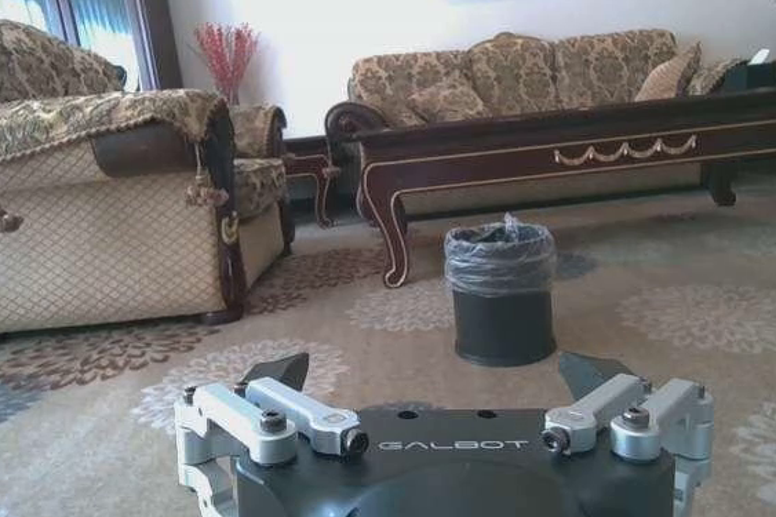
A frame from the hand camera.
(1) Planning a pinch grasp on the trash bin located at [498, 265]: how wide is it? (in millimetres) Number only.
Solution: 203
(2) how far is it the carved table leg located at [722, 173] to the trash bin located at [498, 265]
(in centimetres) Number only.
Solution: 180.1
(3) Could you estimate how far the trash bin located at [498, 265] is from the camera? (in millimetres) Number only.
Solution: 1095
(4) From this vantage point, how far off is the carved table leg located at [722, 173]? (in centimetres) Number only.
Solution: 238.4
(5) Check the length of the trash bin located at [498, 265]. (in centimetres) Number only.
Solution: 32.9
